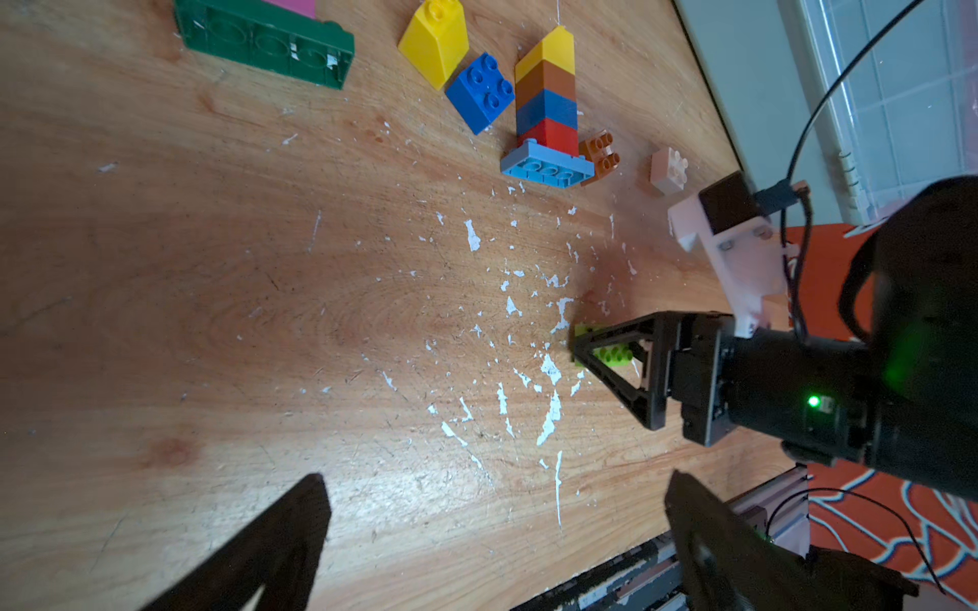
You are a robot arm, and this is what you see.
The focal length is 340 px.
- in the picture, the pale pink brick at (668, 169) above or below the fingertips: Above.
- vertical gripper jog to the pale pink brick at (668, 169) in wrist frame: Up by 3.9 centimetres.
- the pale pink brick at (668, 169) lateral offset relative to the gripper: Right by 17.5 centimetres.
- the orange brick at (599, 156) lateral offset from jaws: Right by 8.7 centimetres.
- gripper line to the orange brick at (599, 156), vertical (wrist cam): Up by 5.7 centimetres.
